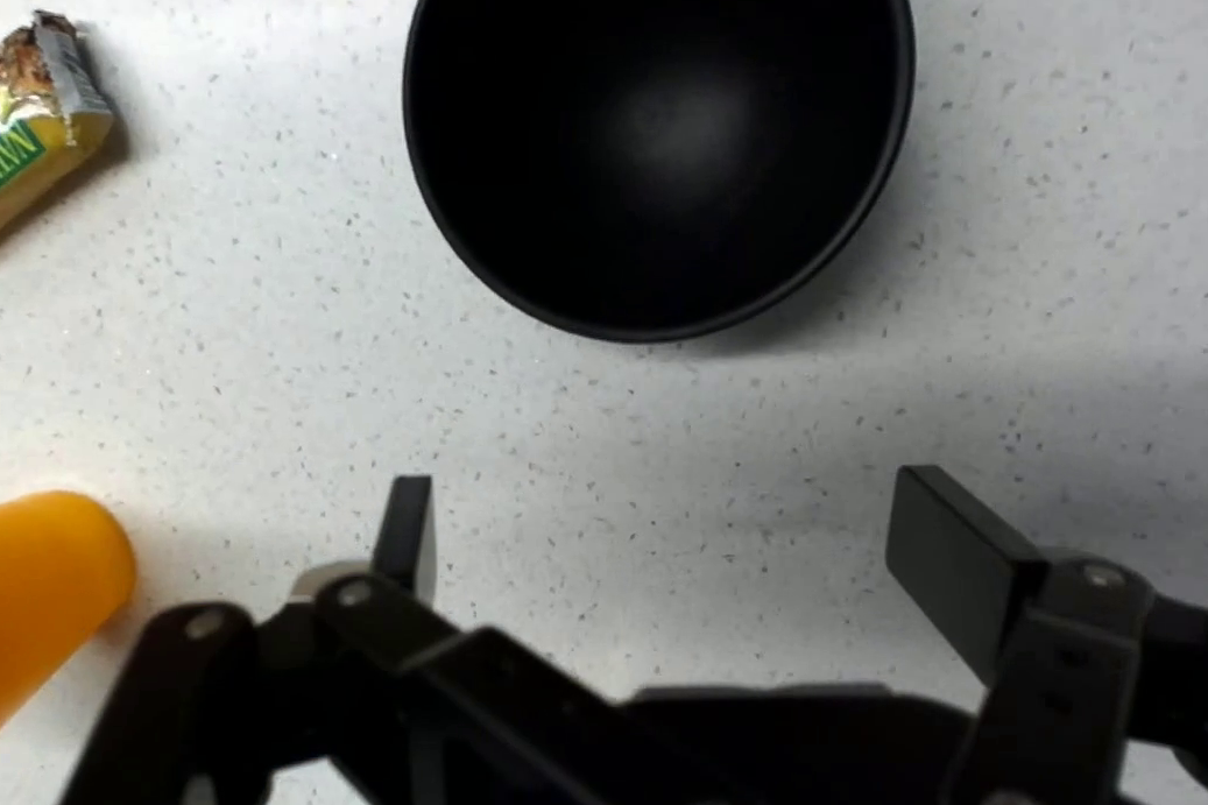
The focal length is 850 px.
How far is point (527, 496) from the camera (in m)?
0.300
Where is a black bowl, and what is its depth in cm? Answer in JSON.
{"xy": [652, 140], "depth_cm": 26.7}
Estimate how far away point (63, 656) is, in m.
0.298
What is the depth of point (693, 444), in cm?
28.8
